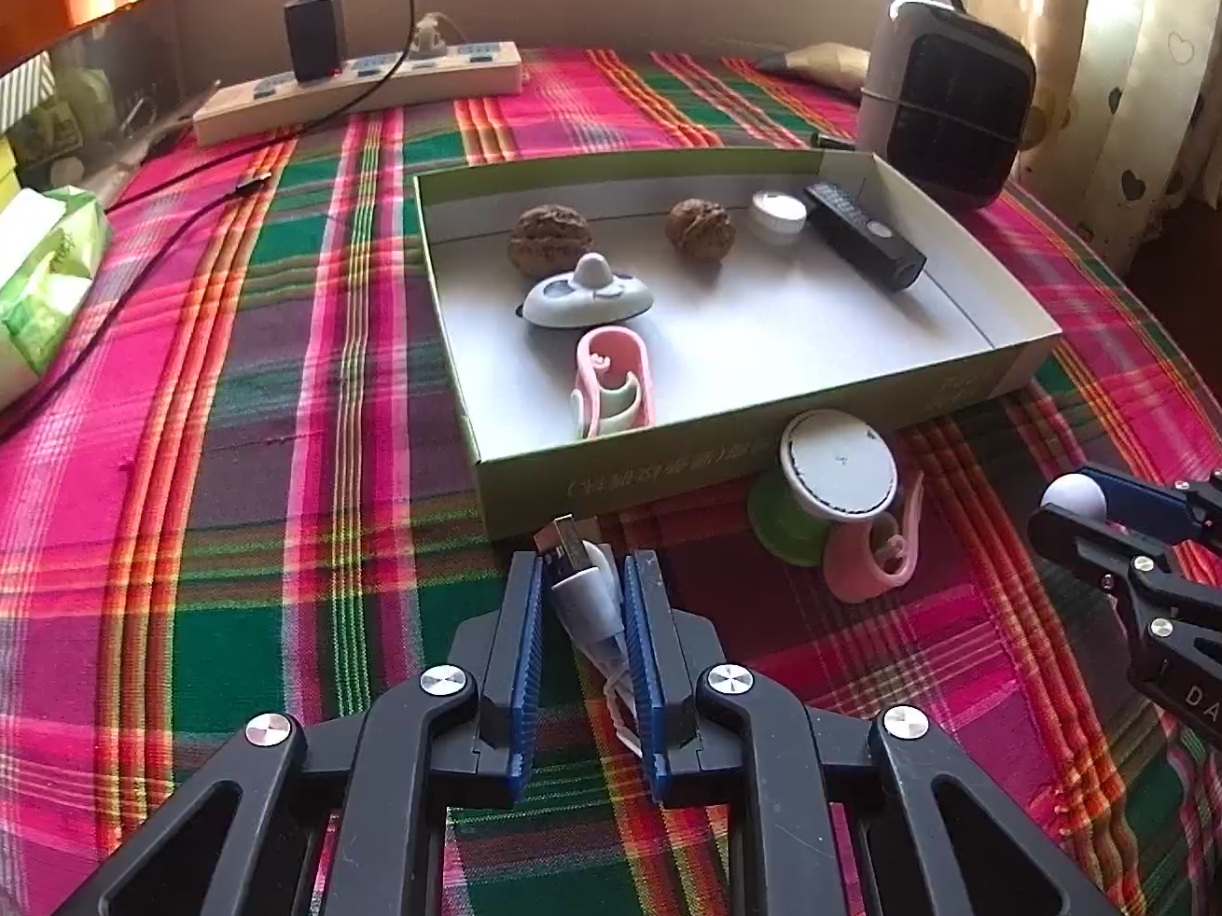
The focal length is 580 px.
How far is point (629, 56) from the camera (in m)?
0.459
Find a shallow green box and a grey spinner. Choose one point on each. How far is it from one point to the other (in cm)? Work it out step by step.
Shallow green box: pixel (729, 441), depth ≈ 14.9 cm
Grey spinner: pixel (586, 297), depth ≈ 18.2 cm
Difference across the image ≈ 5.9 cm
Depth difference = 18.2 - 14.9 = 3.3 cm
Straight-line distance = sqrt(difference across the image^2 + depth difference^2) = sqrt(5.9^2 + 3.3^2) = 6.8 cm
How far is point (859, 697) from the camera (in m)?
0.129
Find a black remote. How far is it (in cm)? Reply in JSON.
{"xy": [866, 234], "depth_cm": 22.9}
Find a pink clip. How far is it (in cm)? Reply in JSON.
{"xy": [614, 381], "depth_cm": 17.3}
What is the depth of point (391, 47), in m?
0.465
